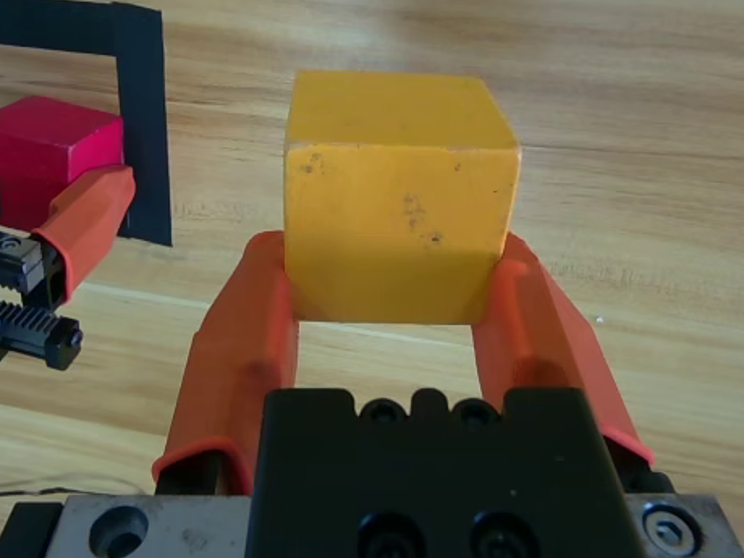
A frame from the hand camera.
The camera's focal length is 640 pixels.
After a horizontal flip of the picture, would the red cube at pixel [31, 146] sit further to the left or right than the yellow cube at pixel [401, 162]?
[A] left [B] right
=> [B] right
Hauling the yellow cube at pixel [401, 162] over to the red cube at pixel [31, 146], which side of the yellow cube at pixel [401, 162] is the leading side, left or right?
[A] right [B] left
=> [B] left
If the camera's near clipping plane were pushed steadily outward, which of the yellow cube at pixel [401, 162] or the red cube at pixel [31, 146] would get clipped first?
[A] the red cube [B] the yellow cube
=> [B] the yellow cube
